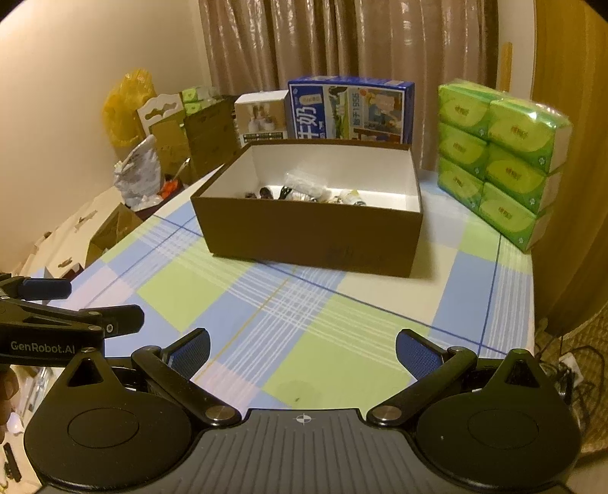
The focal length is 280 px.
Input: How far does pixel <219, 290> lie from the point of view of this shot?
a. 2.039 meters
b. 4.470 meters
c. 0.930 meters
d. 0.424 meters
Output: d
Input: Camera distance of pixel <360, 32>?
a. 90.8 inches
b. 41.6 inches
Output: b
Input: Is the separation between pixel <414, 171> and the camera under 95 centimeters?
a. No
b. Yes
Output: b
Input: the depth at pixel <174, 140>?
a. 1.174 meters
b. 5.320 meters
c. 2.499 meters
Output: a
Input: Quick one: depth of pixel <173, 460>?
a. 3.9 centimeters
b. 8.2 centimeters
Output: a
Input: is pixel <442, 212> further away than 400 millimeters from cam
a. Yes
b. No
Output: a
